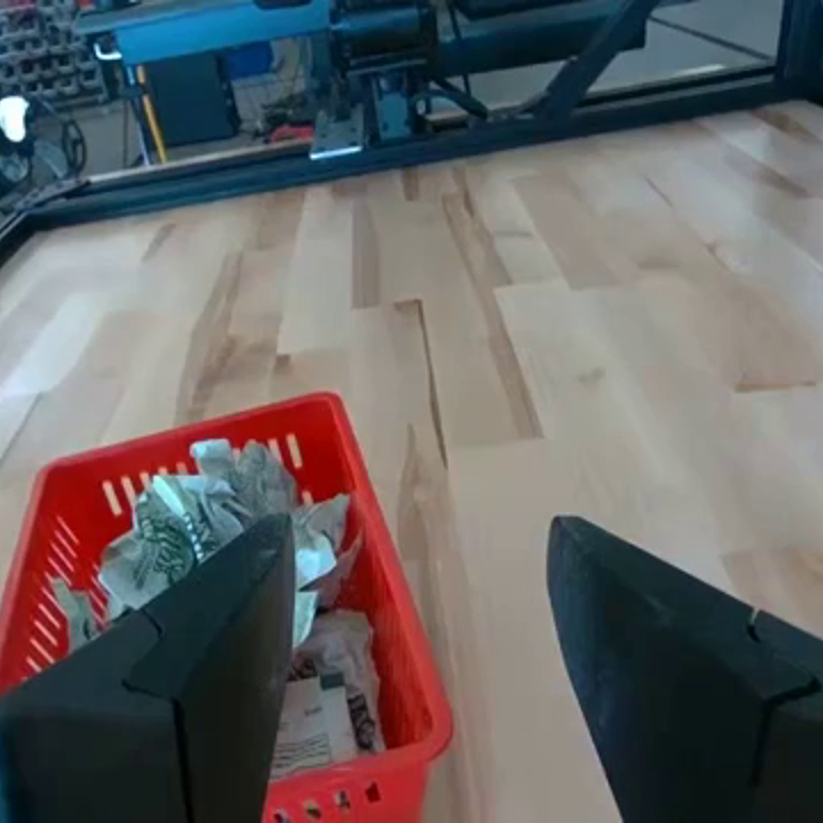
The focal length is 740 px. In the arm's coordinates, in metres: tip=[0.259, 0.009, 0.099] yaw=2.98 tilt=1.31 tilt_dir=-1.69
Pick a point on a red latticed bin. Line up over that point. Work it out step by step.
Red latticed bin: pixel (88, 483)
Spot straight below the gripper: (455, 739)
Error right in the image ≈ -0.111 m
Error up in the image ≈ 0.110 m
Image right, in the arm's axes = (cos(yaw), sin(yaw)) = (cos(2.98), sin(2.98)) = (-0.987, 0.161)
Image up, in the arm's axes = (-sin(yaw), cos(yaw)) = (-0.161, -0.987)
Move = error right × image right + error up × image up = -0.111 × (-0.987, 0.161) + 0.110 × (-0.161, -0.987) = (0.092, -0.126) m
Goal = tip + move = (0.259, 0.009) + (0.092, -0.126) = (0.351, -0.117) m
Length of the move = √(0.092² + (-0.126)²) = 0.156 m
Lined up before the move (within 0.02 m)? 0.156 ≥ 0.02, so no
